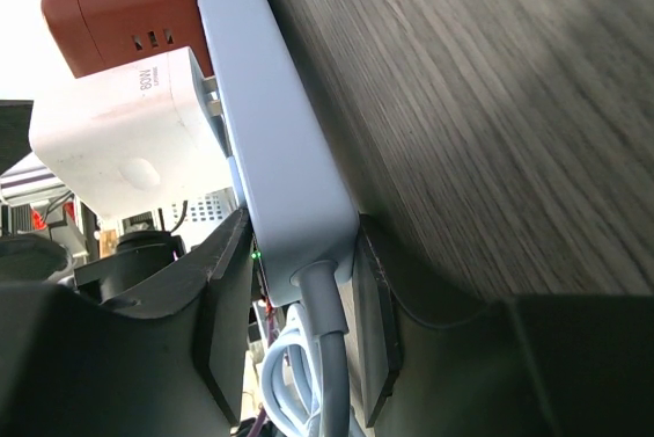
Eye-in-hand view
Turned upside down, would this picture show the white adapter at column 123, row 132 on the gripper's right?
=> yes
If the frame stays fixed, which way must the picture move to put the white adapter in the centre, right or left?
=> right
